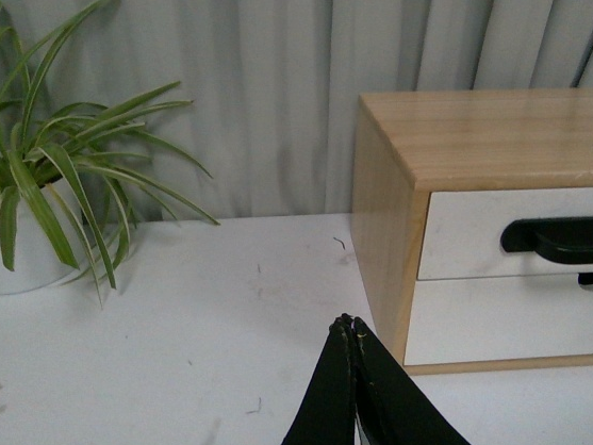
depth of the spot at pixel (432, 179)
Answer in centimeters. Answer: About 29.7 centimetres.
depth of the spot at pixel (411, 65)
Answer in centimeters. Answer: About 55.5 centimetres.
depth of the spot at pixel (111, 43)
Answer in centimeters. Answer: About 51.8 centimetres.
